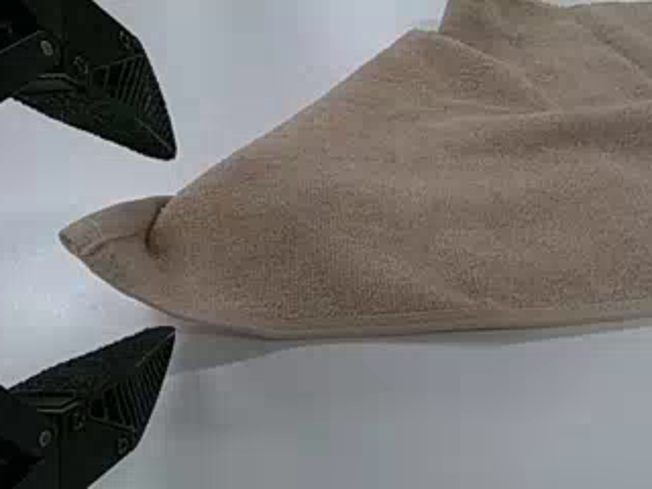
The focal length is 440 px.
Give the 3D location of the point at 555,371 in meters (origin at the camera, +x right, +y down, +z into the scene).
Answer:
(0.105, 0.058, 0.197)

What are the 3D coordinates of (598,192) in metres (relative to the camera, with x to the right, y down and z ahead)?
(0.157, -0.030, 0.249)

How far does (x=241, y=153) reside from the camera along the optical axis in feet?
0.884

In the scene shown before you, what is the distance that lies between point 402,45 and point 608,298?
23.2cm

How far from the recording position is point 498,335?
0.682 feet

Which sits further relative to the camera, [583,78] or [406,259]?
[583,78]

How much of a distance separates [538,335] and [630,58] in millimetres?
272

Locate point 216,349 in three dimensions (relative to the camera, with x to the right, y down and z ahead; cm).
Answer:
(-5.2, 5.0, 21.2)

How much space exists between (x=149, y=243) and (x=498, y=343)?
0.186 m

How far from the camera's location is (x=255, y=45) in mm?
389

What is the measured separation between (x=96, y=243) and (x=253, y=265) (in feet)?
0.244

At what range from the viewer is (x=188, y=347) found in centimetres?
21.4

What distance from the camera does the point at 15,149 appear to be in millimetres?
310

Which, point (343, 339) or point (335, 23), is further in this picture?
point (335, 23)

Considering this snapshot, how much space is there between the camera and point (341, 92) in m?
0.313

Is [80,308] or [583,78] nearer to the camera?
[80,308]

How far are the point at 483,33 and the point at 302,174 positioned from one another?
0.211 metres

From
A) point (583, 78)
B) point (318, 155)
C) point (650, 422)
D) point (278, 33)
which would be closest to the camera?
point (650, 422)

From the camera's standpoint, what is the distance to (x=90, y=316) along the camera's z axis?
0.736ft

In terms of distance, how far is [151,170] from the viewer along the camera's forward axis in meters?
0.290

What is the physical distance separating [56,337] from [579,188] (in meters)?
0.293

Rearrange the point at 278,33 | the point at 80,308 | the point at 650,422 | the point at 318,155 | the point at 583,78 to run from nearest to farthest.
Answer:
the point at 650,422, the point at 80,308, the point at 318,155, the point at 583,78, the point at 278,33

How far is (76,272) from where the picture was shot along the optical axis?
0.796 feet
